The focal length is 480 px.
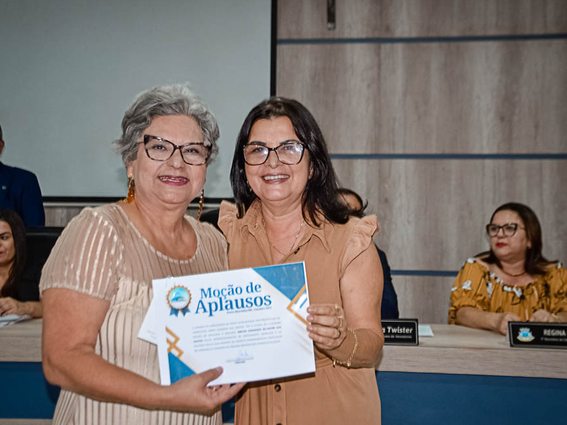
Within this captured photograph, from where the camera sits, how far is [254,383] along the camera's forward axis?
136 centimetres

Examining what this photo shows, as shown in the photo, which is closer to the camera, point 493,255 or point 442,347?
point 442,347

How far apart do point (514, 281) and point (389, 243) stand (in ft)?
3.96

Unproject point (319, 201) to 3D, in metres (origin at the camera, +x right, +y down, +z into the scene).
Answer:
(0.12, -0.04, 1.52)

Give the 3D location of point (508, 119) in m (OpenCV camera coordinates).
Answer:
(1.85, -0.76, 3.93)

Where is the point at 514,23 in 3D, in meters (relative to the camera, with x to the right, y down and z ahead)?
(1.88, -1.54, 3.89)

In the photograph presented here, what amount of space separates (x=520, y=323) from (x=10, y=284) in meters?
2.59

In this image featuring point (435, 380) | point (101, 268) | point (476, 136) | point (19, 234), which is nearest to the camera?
point (101, 268)

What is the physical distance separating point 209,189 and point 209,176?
0.11 meters

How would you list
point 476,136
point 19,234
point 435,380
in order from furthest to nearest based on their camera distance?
1. point 476,136
2. point 19,234
3. point 435,380

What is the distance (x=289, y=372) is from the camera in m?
1.09

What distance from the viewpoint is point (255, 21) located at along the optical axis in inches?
157

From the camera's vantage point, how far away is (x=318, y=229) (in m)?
1.44

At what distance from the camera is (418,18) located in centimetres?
395

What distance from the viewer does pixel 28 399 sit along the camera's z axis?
1.92m

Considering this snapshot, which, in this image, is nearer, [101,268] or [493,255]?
[101,268]

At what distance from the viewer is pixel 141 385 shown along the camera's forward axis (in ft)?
3.23

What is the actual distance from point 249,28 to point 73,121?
1675mm

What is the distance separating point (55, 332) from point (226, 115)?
3.18 meters

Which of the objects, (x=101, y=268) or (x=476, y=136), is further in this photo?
(x=476, y=136)

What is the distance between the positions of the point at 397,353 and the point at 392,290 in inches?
38.0

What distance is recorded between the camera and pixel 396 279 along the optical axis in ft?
13.3

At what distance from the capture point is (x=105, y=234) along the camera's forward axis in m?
1.09
